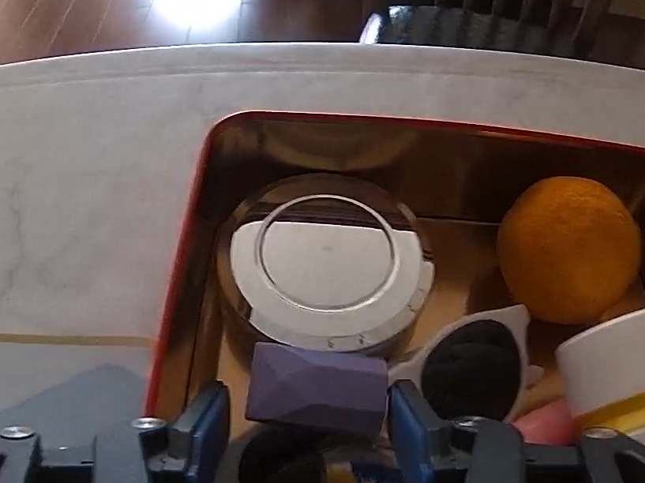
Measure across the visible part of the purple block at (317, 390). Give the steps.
Physical size ≈ 2.1 cm
Endpoints: (313, 426), (323, 352)
Size in the image = √((323 − 313)² + (426 − 352)²) = 75 px
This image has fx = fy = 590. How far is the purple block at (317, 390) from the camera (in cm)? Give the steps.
Distance = focal length × physical size ÷ size in the image = 590 × 2.1 ÷ 75 = 16.5 cm
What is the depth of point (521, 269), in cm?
19.7
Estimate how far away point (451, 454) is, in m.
0.101
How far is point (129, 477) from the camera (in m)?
0.086
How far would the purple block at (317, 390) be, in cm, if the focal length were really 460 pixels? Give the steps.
Distance = focal length × physical size ÷ size in the image = 460 × 2.1 ÷ 75 = 12.9 cm
